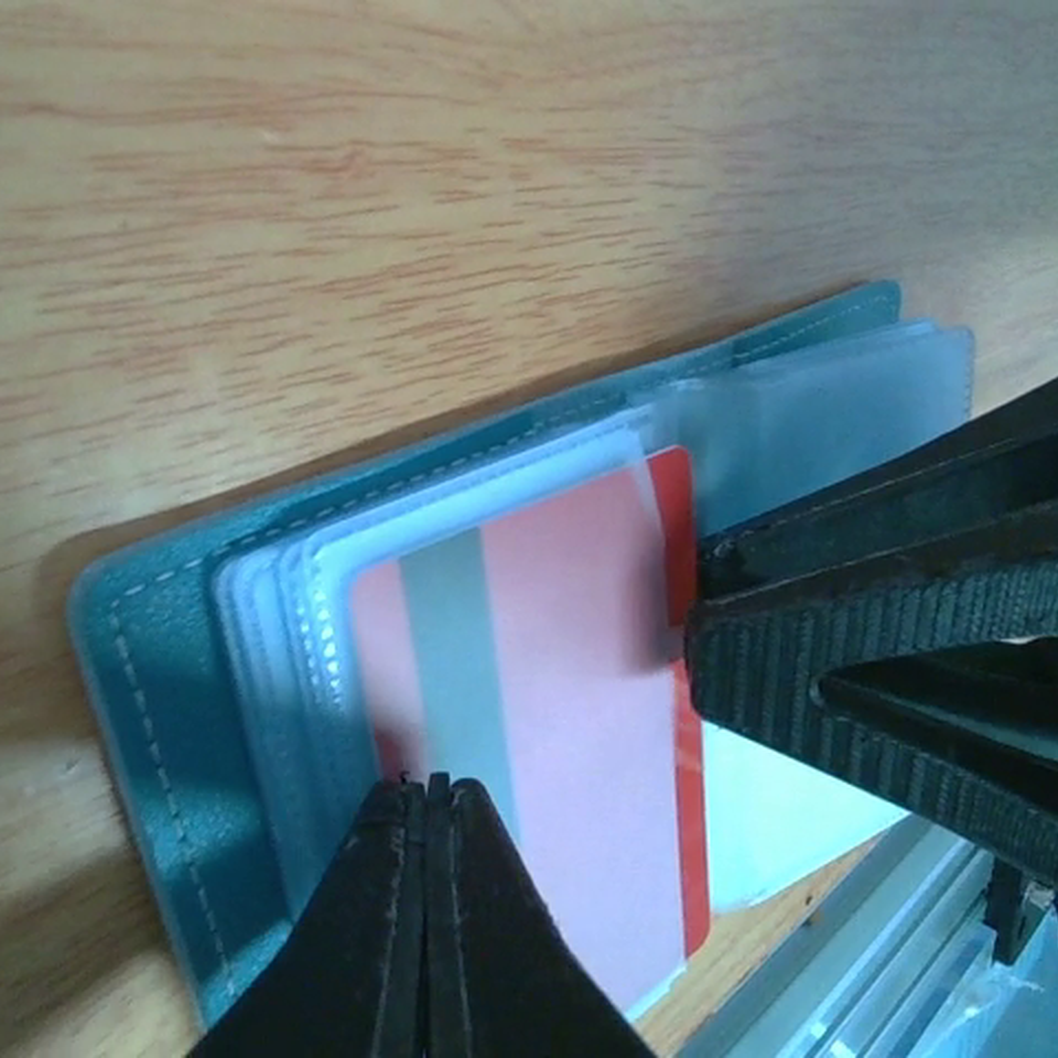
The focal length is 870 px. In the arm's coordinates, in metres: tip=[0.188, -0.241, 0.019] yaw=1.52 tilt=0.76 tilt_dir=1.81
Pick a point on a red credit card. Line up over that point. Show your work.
Red credit card: at (549, 706)
Going straight down, the gripper lands at: (360, 783)
Gap right in the picture ≈ 0.022 m
Gap up in the picture ≈ 0.007 m
Picture right, in the arm's axes = (cos(yaw), sin(yaw)) = (cos(1.52), sin(1.52)) = (0.051, 0.999)
Picture up, in the arm's axes = (-sin(yaw), cos(yaw)) = (-0.999, 0.051)
Move = gap right · picture right + gap up · picture up = 0.022 · (0.051, 0.999) + 0.007 · (-0.999, 0.051) = (-0.006, 0.022) m
New position = tip + move = (0.188, -0.241) + (-0.006, 0.022) = (0.182, -0.219) m
Distance to move = √((-0.006)² + 0.022²) = 0.023 m
Lined up to begin with (within 0.02 m)? 0.023 ≥ 0.02, so no
